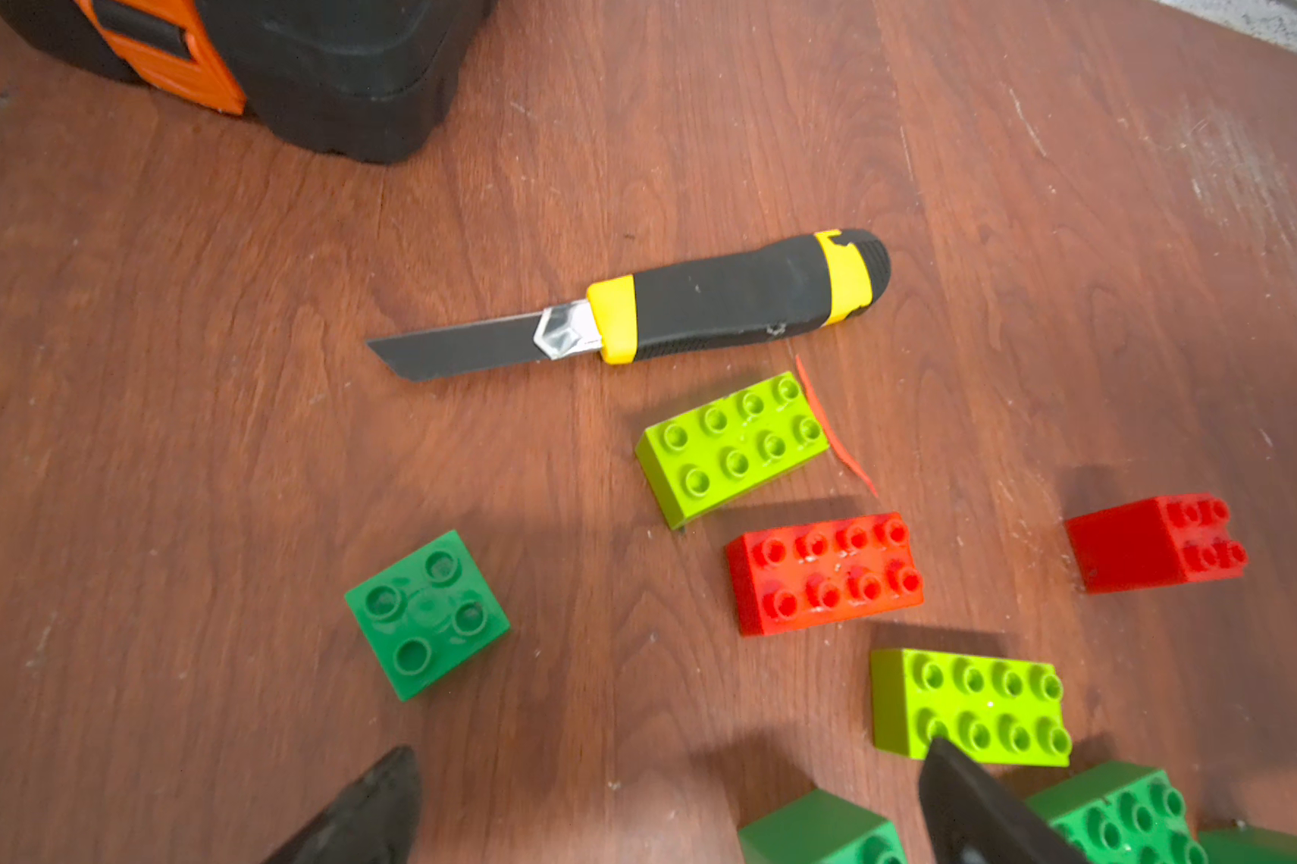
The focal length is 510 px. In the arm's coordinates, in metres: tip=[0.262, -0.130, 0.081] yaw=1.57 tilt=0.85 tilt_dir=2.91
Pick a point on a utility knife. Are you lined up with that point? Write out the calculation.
Utility knife: pixel (707, 308)
Spot straight below the gripper: (619, 722)
Offset right in the picture ≈ 0.026 m
Offset up in the picture ≈ 0.137 m
Picture right, in the arm's axes = (cos(yaw), sin(yaw)) = (cos(1.57), sin(1.57)) = (0.001, 1.000)
Picture up, in the arm's axes = (-sin(yaw), cos(yaw)) = (-1.000, 0.001)
Move = offset right × picture right + offset up × picture up = 0.026 × (0.001, 1.000) + 0.137 × (-1.000, 0.001) = (-0.137, 0.026) m
Goal = tip + move = (0.262, -0.130) + (-0.137, 0.026) = (0.125, -0.104) m
Length of the move = √((-0.137)² + 0.026²) = 0.139 m
Lined up (within 0.02 m)? 0.139 ≥ 0.02, so no
